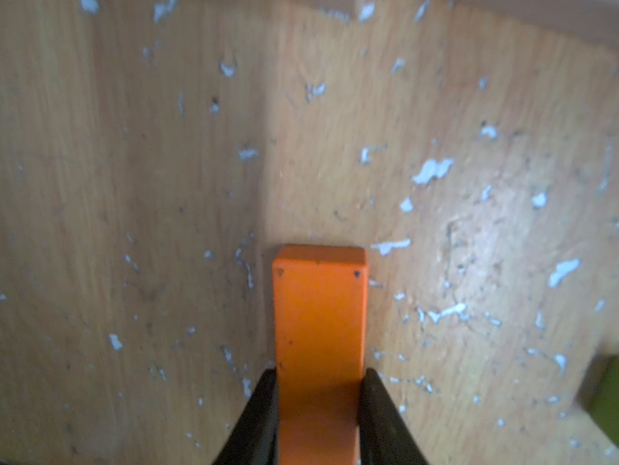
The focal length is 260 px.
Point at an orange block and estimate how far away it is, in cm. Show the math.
Pixel: (321, 278)
Edges: (276, 355), (363, 355)
Apparent size = 363 − 276 = 87 px
Real size ≈ 2.7 cm
Depth = focal length × real size ÷ apparent size = 260 × 2.7 ÷ 87 = 8.1 cm
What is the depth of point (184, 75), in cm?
7.7
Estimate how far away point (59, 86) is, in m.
0.083
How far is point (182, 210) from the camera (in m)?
0.089
